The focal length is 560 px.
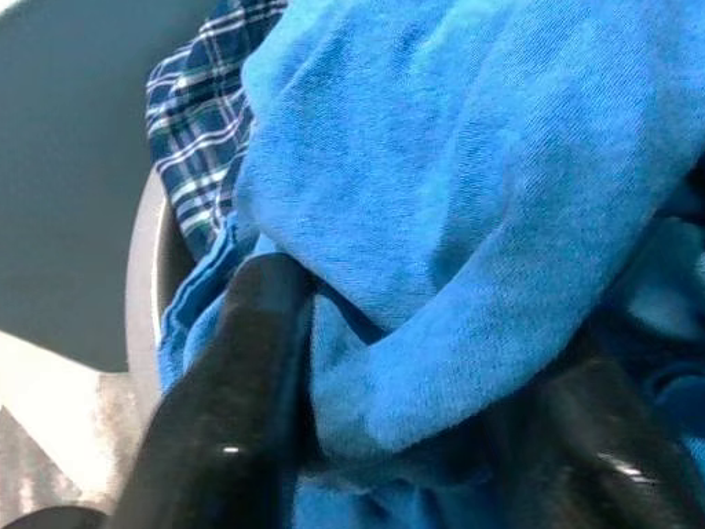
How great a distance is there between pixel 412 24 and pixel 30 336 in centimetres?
24.7

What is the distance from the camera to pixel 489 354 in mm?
62

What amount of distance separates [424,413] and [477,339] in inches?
0.41

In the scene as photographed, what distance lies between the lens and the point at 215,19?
0.682 ft

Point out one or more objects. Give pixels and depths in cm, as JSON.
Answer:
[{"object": "checked shirt", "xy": [205, 124], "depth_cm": 20.7}]

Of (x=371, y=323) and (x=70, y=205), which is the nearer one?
(x=371, y=323)

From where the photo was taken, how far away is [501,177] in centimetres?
7.1

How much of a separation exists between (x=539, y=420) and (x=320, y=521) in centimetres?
6.5

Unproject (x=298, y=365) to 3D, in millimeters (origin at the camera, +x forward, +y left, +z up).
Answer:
(72, 7, -13)

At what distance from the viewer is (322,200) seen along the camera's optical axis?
0.092 metres

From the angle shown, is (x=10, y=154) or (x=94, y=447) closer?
(x=10, y=154)

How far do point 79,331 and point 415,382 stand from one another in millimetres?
265

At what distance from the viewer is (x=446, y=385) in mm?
63

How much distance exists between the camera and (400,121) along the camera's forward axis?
0.094 metres

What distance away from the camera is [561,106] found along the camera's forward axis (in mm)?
68

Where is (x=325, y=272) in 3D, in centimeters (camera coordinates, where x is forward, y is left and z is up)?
(8.5, 0.4, -0.1)

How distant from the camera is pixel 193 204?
0.193 meters

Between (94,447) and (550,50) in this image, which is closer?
(550,50)
